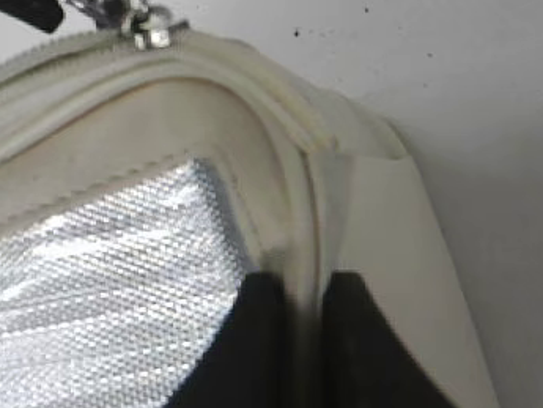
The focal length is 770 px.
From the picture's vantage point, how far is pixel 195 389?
0.09 metres

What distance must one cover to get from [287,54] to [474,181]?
7.5cm

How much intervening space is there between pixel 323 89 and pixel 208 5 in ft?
0.17

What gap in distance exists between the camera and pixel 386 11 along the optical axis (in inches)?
9.54

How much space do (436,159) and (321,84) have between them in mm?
45

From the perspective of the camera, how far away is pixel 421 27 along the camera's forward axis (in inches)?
9.39

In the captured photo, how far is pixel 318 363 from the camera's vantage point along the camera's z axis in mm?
107

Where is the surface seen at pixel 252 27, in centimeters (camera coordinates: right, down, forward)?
(-0.6, -6.0, 26.0)

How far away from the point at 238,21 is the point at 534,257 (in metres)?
0.12

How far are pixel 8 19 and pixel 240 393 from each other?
0.818 ft

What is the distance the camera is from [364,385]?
86mm

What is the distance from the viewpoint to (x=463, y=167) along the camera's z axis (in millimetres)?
235

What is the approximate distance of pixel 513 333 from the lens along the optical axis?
0.23 meters

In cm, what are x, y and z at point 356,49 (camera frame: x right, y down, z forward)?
(2.7, -5.0, 24.6)

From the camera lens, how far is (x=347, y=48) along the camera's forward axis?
0.25 metres

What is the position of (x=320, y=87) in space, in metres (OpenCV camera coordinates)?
(0.016, -0.038, 0.249)

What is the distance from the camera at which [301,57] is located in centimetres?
25.3
